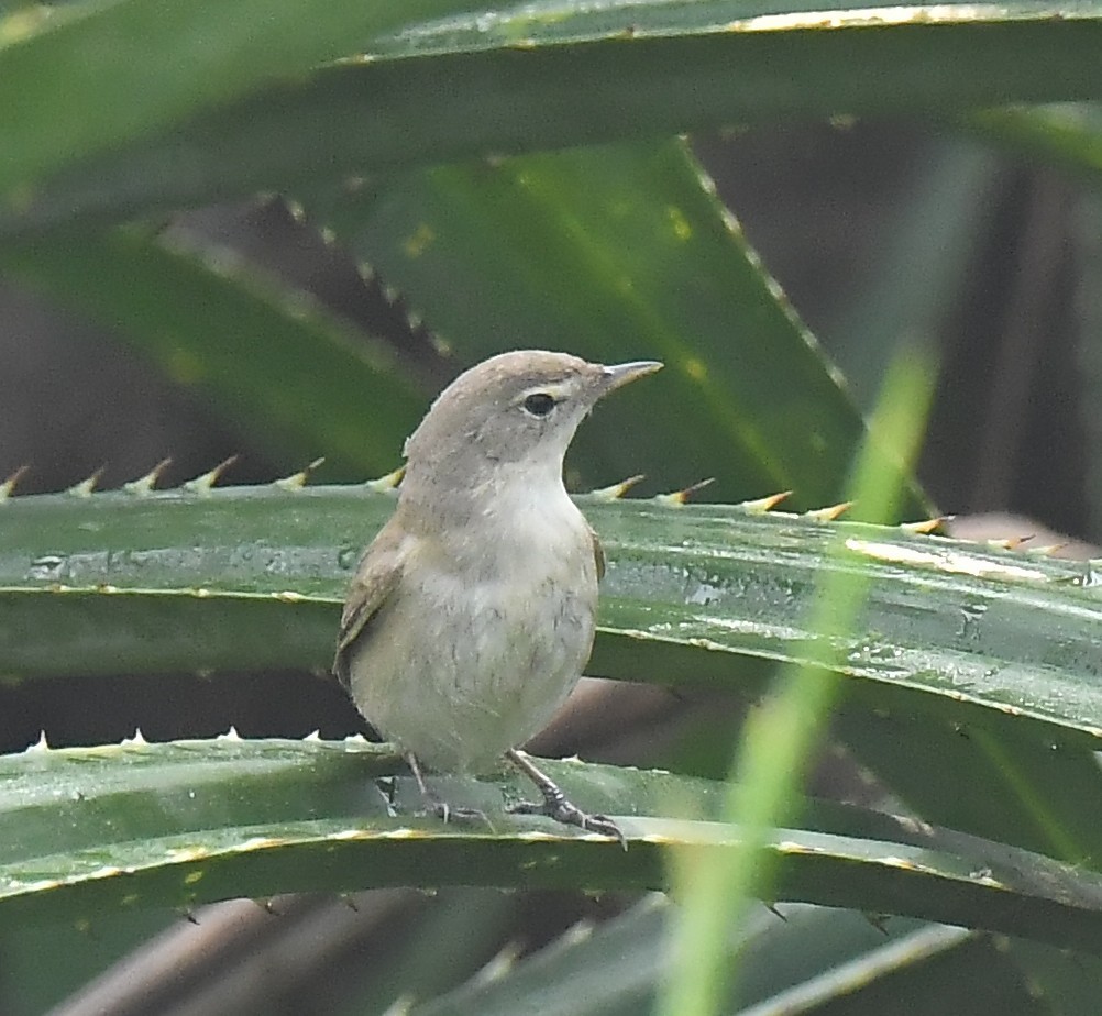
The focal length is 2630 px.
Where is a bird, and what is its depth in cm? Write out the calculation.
Position in the image: (483, 578)
Edge pixels: (443, 817), (522, 350)
Span in the image = sqrt((522 - 443)^2 + (817 - 350)^2) = 474 px
Actual span ≈ 7.8 cm
Depth = focal length * actual span / span in the image = 2630 * 7.8 / 474 = 43.3 cm
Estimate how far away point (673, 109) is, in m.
0.352
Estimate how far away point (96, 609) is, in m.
0.370
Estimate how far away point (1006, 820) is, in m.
0.385
